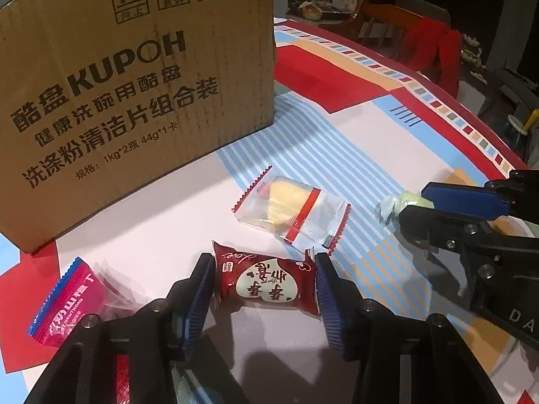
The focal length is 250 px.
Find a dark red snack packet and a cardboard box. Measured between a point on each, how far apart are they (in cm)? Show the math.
Dark red snack packet: pixel (265, 279), depth: about 10.4 cm
Cardboard box: pixel (131, 63), depth: about 9.8 cm
Gap across the image: about 12.4 cm
Depth gap = 10.4 - 9.8 = 0.6 cm
Distance = sqrt(gap across the image^2 + depth gap^2) = sqrt(12.4^2 + 0.6^2) = 12.4 cm
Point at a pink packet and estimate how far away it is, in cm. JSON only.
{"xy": [78, 294], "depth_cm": 8.9}
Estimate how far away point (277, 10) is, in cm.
206.1
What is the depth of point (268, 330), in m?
0.109
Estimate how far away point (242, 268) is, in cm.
10.6
